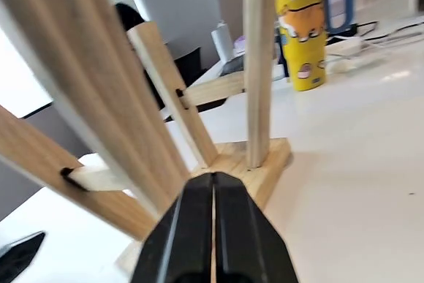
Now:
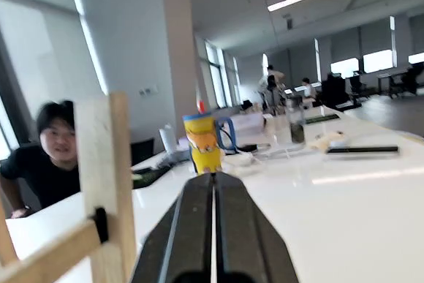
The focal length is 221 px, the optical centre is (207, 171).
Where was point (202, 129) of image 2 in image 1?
[305, 1]
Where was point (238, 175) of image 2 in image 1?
[352, 69]
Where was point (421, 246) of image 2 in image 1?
out of view
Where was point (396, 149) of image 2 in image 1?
out of view
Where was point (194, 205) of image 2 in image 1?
on the gripper
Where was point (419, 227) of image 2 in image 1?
out of view
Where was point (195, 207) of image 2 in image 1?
on the gripper
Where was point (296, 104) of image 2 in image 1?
out of view
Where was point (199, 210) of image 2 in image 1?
on the gripper
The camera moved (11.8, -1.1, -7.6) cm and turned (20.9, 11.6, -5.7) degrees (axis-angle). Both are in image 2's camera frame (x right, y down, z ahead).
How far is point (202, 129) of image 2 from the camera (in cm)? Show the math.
In image 1: (305, 1)
Lens distortion: small
Without the rotation = (305, 1) rotated by (-20.9, -11.6, 5.7) degrees = (253, 117)
Shift in x = 253 - 202 = 51 px
Pixels from centre = 253 - 207 = 46 px
Depth = (focal length * move right - pixels from centre * move ahead) / shift = (221 * 11.8 - 46 * (-7.6)) / 51 = (2607.8 - (-349.6)) / 51 = 2957.4 / 51 = 58.0 cm
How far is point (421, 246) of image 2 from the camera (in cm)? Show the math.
In image 1: out of view, so can't triangulate
Estimated depth ~ 23.5 cm
